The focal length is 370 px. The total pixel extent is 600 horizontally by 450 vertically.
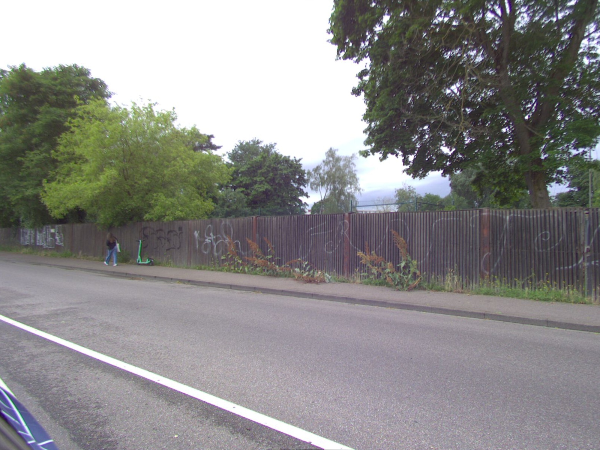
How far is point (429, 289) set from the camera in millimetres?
9580

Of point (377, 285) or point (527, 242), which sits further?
point (377, 285)

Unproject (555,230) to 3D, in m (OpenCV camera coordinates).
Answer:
(5.69, 0.12, 8.14)

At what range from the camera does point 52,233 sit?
1010 inches

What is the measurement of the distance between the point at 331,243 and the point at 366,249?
124 centimetres

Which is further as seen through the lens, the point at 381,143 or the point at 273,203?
the point at 273,203

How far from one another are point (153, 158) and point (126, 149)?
1.40 metres

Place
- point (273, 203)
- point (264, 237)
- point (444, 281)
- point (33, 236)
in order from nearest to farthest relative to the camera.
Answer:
1. point (444, 281)
2. point (264, 237)
3. point (33, 236)
4. point (273, 203)

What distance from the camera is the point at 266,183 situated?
66307 millimetres

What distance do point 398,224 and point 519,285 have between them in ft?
10.9

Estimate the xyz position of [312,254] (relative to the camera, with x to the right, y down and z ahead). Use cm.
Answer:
(41, 95, 1237)

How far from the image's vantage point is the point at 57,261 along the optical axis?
21626 millimetres

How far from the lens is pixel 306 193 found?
71.7 m

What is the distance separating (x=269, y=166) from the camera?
66.7m

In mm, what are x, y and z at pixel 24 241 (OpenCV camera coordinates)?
(-21914, 1251, 30486)

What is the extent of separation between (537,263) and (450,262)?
195cm

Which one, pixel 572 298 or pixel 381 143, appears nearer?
pixel 572 298

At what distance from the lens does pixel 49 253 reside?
2588 cm

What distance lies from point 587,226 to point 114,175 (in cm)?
1606

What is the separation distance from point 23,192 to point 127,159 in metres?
8.12

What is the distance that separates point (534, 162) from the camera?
49.8 feet

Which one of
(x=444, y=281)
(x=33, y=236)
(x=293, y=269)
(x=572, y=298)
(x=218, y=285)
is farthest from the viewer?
(x=33, y=236)

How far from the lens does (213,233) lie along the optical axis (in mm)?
15458
